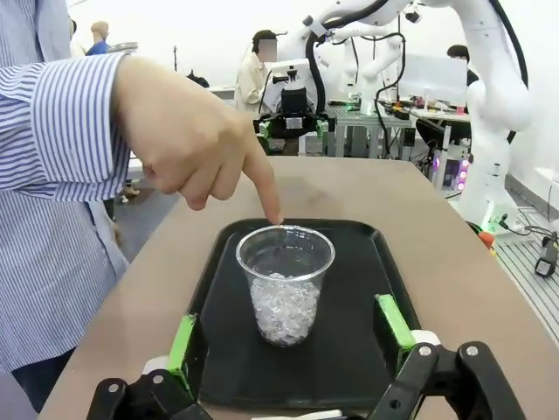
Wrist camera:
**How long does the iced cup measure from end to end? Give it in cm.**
11.9

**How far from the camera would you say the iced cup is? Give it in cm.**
26.5

